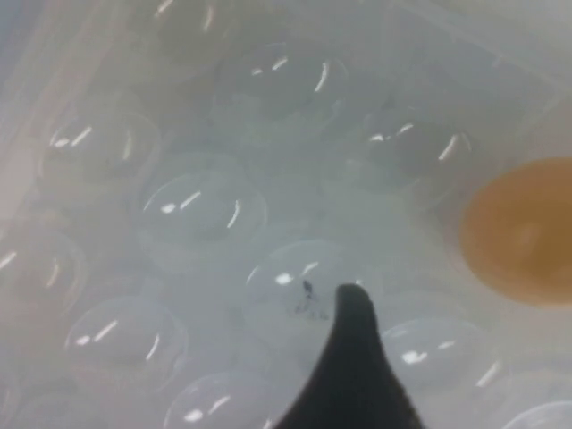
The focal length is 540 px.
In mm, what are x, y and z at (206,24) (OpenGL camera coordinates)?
(-28, 77, -213)

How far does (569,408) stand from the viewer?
17.9 centimetres

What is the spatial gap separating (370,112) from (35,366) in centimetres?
16.8

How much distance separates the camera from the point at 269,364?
20.2 cm

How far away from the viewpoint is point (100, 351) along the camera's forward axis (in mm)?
217

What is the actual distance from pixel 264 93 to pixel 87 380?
0.134 meters

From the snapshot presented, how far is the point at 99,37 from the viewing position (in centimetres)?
22.6

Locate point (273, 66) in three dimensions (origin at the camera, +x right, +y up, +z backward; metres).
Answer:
(-0.002, 0.059, -0.206)

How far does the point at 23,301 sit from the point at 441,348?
16.7 cm

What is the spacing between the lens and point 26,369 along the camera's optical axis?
0.224 meters

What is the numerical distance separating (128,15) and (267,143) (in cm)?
8.1

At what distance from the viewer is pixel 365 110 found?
0.198m

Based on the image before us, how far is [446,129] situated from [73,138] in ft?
0.487

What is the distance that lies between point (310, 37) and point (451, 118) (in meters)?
0.060

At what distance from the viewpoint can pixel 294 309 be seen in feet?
0.657

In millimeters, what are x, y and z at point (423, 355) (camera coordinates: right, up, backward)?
(50, -47, -190)

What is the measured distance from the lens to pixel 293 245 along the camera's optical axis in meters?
0.201

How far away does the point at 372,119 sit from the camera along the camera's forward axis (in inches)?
7.77
